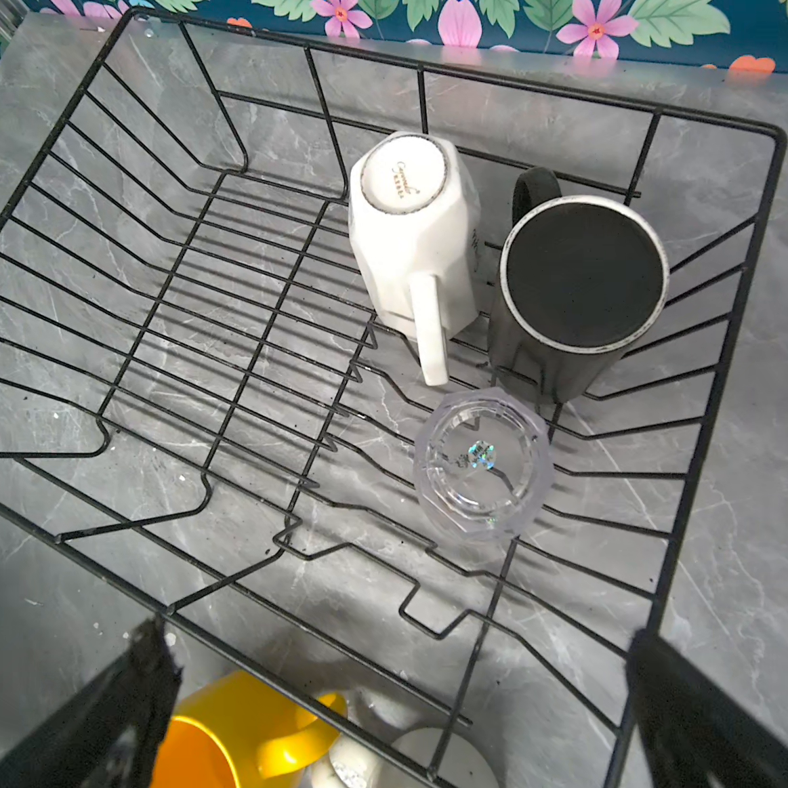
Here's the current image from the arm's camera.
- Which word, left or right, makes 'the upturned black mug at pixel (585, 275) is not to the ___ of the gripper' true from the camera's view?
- left
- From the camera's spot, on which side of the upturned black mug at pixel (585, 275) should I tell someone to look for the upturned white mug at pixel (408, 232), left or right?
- left
